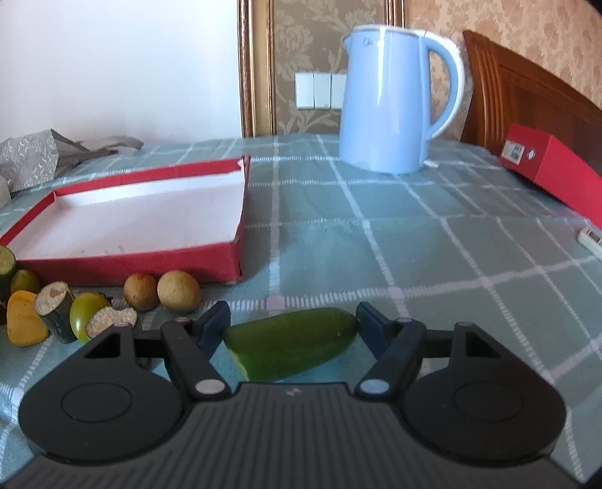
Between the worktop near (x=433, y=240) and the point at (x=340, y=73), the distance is 53.6 cm.
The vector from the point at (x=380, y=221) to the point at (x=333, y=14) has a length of 57.5 cm.
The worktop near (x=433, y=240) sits 25.3 cm from the camera.
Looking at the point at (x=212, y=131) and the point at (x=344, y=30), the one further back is the point at (x=212, y=131).
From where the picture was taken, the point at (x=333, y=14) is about 51.4 cm away.
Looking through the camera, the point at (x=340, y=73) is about 60.0 cm away.
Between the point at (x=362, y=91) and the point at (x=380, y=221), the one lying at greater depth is the point at (x=362, y=91).
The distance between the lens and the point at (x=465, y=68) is 62.0 cm.
